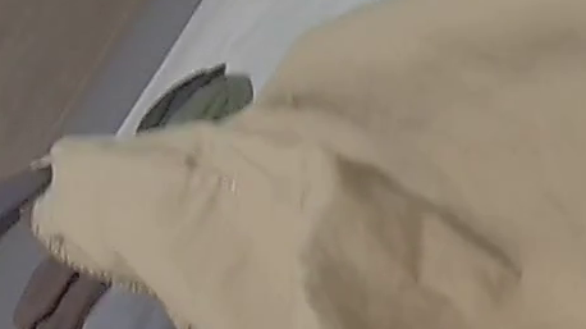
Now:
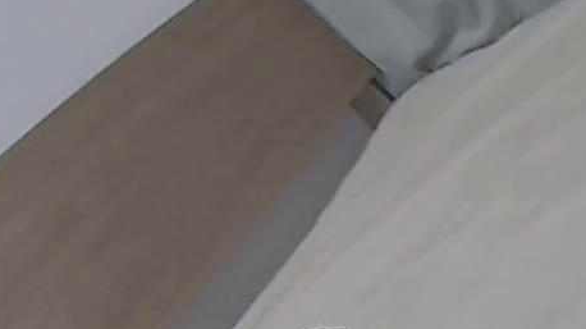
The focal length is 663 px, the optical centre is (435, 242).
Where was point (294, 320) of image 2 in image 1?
[180, 72]
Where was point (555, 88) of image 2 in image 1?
out of view
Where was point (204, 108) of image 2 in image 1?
out of view
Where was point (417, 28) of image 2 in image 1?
out of view
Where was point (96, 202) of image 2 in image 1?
out of view
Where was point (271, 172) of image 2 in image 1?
out of view
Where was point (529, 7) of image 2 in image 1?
out of view
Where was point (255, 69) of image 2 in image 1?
out of view
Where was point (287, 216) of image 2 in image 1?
out of view
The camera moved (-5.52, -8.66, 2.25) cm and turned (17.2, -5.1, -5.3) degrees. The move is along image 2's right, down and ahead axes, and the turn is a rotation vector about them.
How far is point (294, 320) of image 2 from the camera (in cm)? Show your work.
Same point in image 1: (180, 72)
Lens distortion: too large to triangulate
Depth by eye ≈ 89.0 cm
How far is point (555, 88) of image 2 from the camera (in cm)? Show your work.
Same point in image 1: out of view, so can't triangulate
Depth by eye ≈ 84.4 cm
